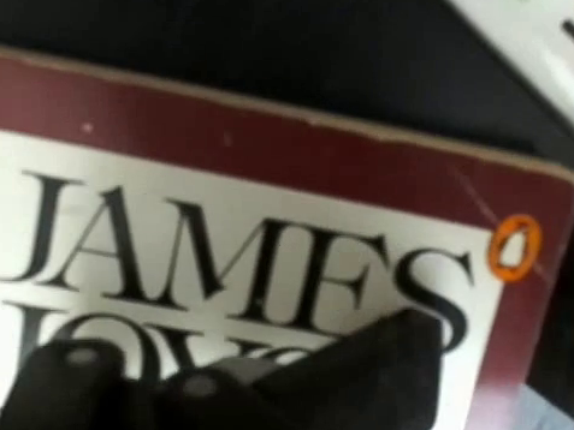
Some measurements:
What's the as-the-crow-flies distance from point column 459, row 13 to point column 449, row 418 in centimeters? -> Around 6.9 centimetres.
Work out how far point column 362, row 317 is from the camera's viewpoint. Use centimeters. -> Around 14.5 centimetres.
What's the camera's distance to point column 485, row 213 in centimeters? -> Around 14.2 centimetres.
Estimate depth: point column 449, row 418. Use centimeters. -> Around 15.1 centimetres.
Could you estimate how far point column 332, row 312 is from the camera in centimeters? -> Around 14.5 centimetres.
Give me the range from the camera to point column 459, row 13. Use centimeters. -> Around 14.8 centimetres.
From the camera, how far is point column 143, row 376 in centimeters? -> Around 14.6 centimetres.
